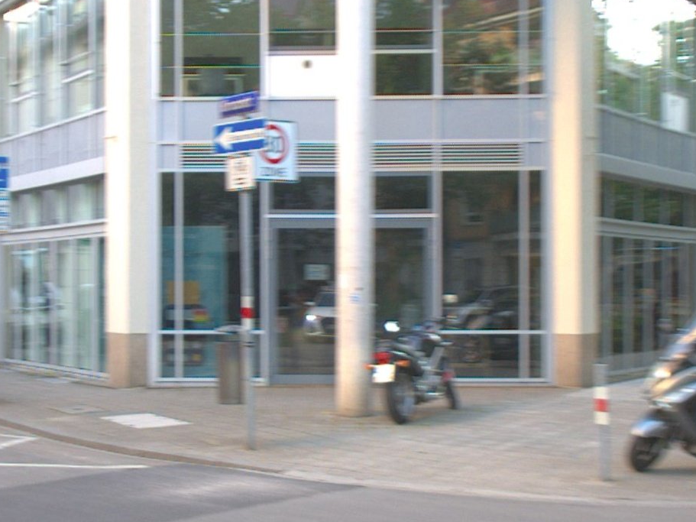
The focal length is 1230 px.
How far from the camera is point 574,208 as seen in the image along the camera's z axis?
704 inches

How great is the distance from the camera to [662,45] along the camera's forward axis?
2151cm

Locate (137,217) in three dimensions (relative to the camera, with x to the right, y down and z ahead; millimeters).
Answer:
(-3054, -599, 17828)

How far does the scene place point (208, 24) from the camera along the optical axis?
23.5m

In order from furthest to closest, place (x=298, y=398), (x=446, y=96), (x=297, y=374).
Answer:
(x=446, y=96), (x=297, y=374), (x=298, y=398)

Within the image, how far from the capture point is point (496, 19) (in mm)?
23561

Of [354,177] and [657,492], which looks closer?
[657,492]

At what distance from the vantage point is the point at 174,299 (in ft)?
59.2

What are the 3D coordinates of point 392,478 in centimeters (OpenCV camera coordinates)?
(38, 181, 1081)

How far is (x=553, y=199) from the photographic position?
18.0 metres

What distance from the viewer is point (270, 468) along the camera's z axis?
1111 cm

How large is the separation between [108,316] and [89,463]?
702 cm

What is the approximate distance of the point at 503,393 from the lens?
1727 centimetres

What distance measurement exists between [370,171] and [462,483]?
7.95 metres

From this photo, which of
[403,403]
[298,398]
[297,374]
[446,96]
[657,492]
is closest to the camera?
[657,492]

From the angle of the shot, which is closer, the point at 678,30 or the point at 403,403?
the point at 403,403

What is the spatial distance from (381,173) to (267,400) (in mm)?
3700

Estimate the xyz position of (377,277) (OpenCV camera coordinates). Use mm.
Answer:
(428, 227, 17964)

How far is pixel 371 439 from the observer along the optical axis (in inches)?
509

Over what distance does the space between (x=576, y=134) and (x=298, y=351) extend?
498 cm

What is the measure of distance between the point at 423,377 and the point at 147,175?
19.4 feet

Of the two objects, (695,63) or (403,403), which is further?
(695,63)

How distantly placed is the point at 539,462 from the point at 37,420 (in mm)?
6374
